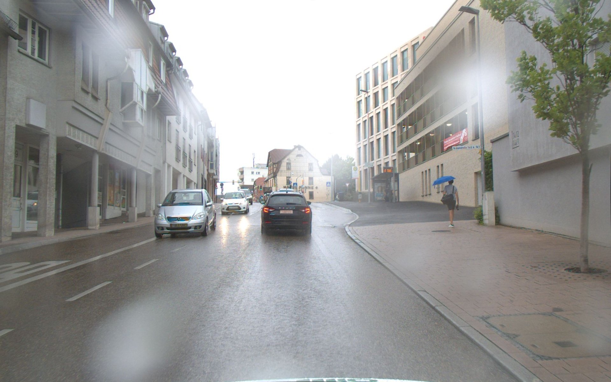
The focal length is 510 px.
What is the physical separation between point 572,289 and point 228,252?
7841 mm

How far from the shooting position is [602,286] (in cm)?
731

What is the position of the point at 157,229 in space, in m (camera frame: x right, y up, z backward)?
(-6.13, -1.61, -20.61)

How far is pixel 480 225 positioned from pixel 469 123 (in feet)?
65.0

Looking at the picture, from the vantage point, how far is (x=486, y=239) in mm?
14462

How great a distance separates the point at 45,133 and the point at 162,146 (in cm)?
1505

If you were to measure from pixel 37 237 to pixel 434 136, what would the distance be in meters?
38.9

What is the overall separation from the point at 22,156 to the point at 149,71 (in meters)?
8.40

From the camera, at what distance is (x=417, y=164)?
49.1 metres

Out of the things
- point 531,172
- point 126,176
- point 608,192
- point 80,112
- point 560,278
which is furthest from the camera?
point 126,176

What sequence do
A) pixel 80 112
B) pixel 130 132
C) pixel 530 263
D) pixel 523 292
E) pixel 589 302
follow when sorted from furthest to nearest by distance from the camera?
1. pixel 130 132
2. pixel 80 112
3. pixel 530 263
4. pixel 523 292
5. pixel 589 302

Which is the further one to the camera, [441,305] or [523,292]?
[523,292]

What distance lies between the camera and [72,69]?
1842cm

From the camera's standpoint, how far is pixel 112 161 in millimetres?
25764

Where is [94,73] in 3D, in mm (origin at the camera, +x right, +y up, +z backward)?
(-8702, 4398, -20682)

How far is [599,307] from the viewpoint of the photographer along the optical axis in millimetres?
6332

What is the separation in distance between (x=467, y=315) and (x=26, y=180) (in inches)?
726

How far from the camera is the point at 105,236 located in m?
18.6

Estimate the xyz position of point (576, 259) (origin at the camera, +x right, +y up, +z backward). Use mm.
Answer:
(5094, -1314, -9828)

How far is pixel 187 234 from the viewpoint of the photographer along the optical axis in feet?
59.6

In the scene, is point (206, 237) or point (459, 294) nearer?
point (459, 294)

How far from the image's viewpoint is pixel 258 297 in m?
7.29

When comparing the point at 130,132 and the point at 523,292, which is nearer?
the point at 523,292
